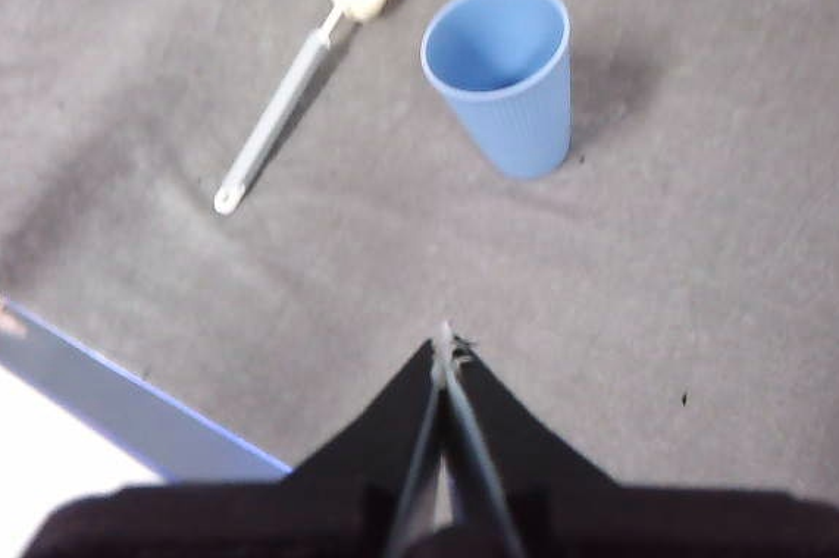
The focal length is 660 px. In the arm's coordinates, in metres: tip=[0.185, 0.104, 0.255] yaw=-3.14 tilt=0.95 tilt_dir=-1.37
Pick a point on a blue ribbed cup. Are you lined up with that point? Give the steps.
Blue ribbed cup: at (497, 46)
Spot straight below the gripper: (567, 527)
Offset right in the picture ~ -0.014 m
Offset up in the picture ~ 0.263 m
Picture right, in the arm's axes = (cos(yaw), sin(yaw)) = (cos(-3.14), sin(-3.14)) = (-1.000, -0.002)
Picture up, in the arm's axes = (-sin(yaw), cos(yaw)) = (0.002, -1.000)
Move = offset right * picture right + offset up * picture up = -0.014 * (-1.000, -0.002) + 0.263 * (0.002, -1.000) = (0.015, -0.263) m
Goal = tip + move = (0.185, 0.104) + (0.015, -0.263) = (0.200, -0.159) m
Distance to move = sqrt(0.015**2 + (-0.263)**2) = 0.263 m
Lined up (within 0.02 m)? 0.263 >= 0.02, so no
